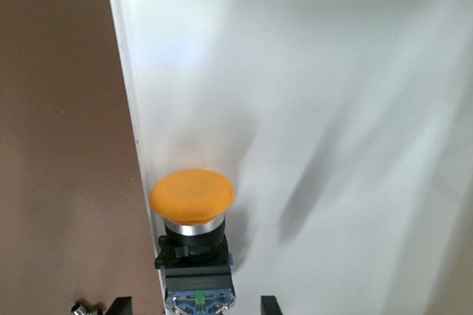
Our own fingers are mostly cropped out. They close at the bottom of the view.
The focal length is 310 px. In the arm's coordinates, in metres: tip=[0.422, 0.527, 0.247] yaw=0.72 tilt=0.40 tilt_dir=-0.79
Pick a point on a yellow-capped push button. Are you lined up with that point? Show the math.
Yellow-capped push button: at (188, 197)
Going straight down, the gripper lands at: (198, 221)
Offset right in the image ≈ -0.007 m
Offset up in the image ≈ 0.015 m
Image right, in the arm's axes = (cos(yaw), sin(yaw)) = (cos(0.72), sin(0.72)) = (0.752, 0.659)
Image up, in the arm's axes = (-sin(yaw), cos(yaw)) = (-0.659, 0.752)
Move = offset right × image right + offset up × image up = -0.007 × (0.752, 0.659) + 0.015 × (-0.659, 0.752) = (-0.015, 0.007) m
Target = tip + move = (0.422, 0.527) + (-0.015, 0.007) = (0.407, 0.534) m
Length of the move = √((-0.015)² + 0.007²) = 0.017 m
Lined up (within 0.02 m)? 0.017 < 0.02, so yes
